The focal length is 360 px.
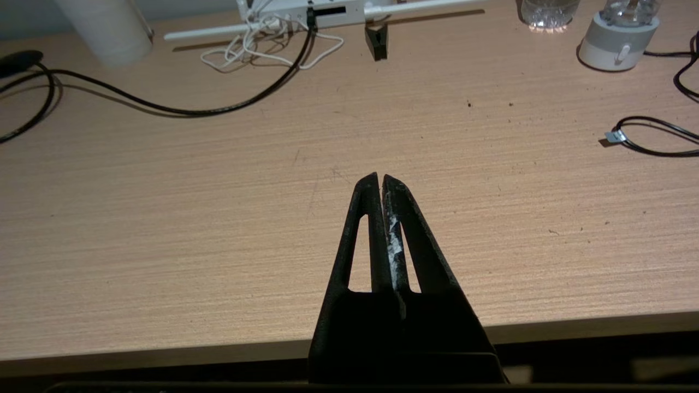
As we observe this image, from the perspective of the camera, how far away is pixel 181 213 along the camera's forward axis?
31.9cm

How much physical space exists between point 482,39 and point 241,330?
43.8 centimetres

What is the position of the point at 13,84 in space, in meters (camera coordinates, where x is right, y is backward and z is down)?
(-0.487, -0.505, -0.173)

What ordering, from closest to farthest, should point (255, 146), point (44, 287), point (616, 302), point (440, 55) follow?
point (616, 302) < point (44, 287) < point (255, 146) < point (440, 55)

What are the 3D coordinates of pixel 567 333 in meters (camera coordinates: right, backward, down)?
(0.144, -0.238, 0.087)

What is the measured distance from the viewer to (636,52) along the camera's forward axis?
360 mm

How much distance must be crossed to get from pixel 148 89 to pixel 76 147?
0.116 m

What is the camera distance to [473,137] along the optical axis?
0.340 metres

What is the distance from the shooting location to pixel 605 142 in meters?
0.317

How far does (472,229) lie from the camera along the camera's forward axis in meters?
0.276

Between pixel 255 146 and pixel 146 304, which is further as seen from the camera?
pixel 255 146

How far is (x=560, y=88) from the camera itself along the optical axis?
373mm

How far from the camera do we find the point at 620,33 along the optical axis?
350 mm

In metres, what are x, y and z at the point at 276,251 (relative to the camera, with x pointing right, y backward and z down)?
(-0.060, -0.281, 0.037)

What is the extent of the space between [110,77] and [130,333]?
40.9 cm

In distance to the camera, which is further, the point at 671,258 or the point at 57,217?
the point at 57,217

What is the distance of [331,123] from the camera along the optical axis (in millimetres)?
376

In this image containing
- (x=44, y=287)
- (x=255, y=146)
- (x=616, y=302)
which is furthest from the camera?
(x=255, y=146)

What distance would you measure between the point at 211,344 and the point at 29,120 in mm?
427

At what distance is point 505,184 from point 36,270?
1.312ft

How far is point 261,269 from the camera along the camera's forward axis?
0.273 meters

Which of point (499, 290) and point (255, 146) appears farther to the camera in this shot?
point (255, 146)

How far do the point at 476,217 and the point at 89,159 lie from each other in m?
0.402
